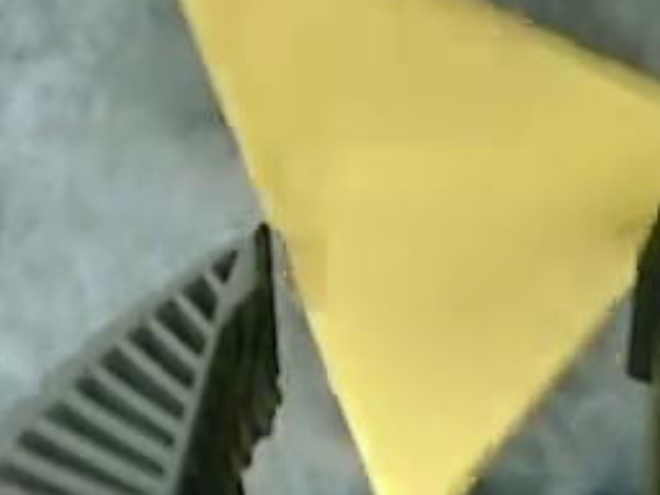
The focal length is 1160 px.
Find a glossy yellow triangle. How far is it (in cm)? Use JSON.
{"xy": [465, 171], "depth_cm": 13.2}
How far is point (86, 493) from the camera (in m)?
0.09
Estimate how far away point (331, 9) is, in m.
0.12
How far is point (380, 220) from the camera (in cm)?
13.4
